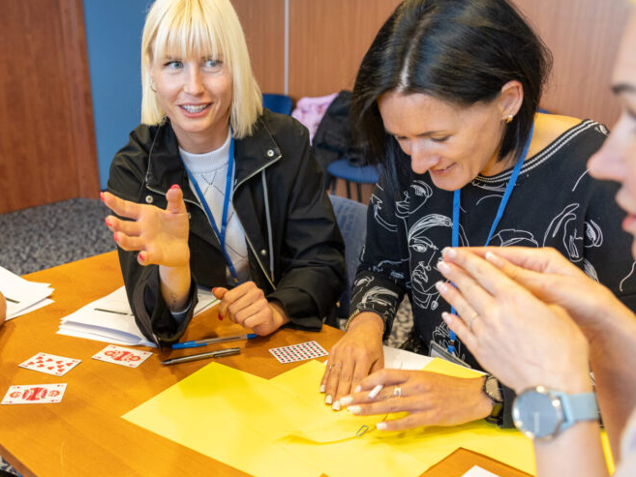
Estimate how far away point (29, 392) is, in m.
1.235
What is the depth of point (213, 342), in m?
1.418
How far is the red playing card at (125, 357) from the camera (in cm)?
137.7
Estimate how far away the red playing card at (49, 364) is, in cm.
134.7
